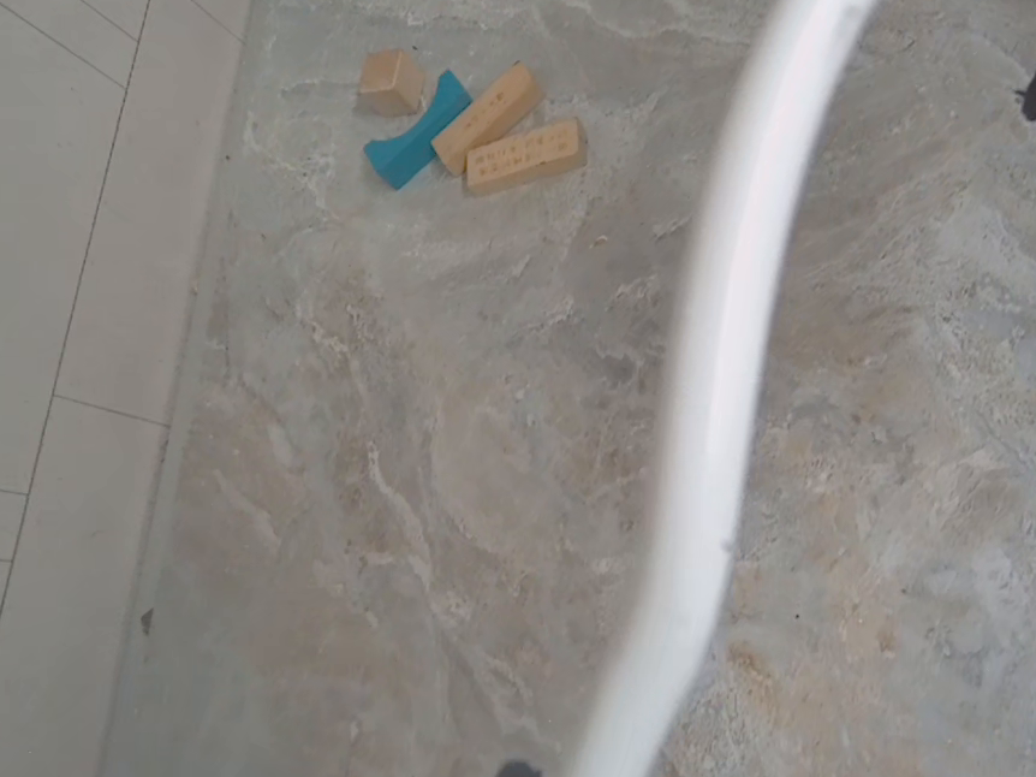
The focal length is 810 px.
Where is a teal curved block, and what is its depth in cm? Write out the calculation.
Location: (399, 156)
Opposite edges: (378, 172), (465, 89)
Size in pixels = √((465 − 378)² + (172 − 89)²) = 120 px
Physical size ≈ 7.5 cm
Depth = focal length × physical size ÷ size in pixels = 810 × 7.5 ÷ 120 = 50.6 cm
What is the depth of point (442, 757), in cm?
40.9
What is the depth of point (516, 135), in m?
0.51
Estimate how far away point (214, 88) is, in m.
0.62
